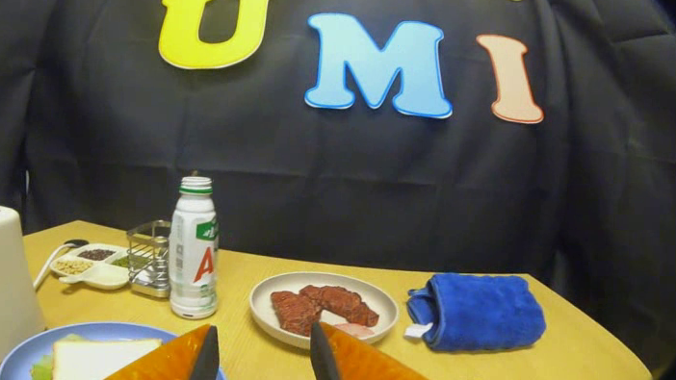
Question: Under 100 cm from the camera, the surface at [455, 244]?
[A] Yes
[B] No
Answer: [A] Yes

Question: What is the true 3D distance from the surface at [484, 183] to the surface at [105, 298]?
[A] 41.1 cm
[B] 84.2 cm
[C] 20.1 cm
Answer: [B] 84.2 cm

Question: Which has more distance from the camera: the surface at [420, 88] or the surface at [155, 233]?
[A] the surface at [155, 233]
[B] the surface at [420, 88]
Answer: [B] the surface at [420, 88]

Question: is the surface at [484, 183] closer than 100 cm to the camera
[A] Yes
[B] No
Answer: [A] Yes

Question: Depth reading at the surface at [105, 298]?
[A] 65.5 cm
[B] 33.5 cm
Answer: [B] 33.5 cm

Question: Guess how far the surface at [193, 145] is from the lens.
[A] 139.5 cm
[B] 15.6 cm
[C] 32.4 cm
[D] 67.3 cm
Answer: [D] 67.3 cm

Question: Distance from the surface at [420, 88] to the surface at [455, 244]?
[A] 44.1 cm
[B] 15.2 cm
[C] 25.9 cm
Answer: [A] 44.1 cm

Question: camera to the surface at [348, 40] distance pls
[A] 70.0 cm
[B] 103.8 cm
Answer: [A] 70.0 cm

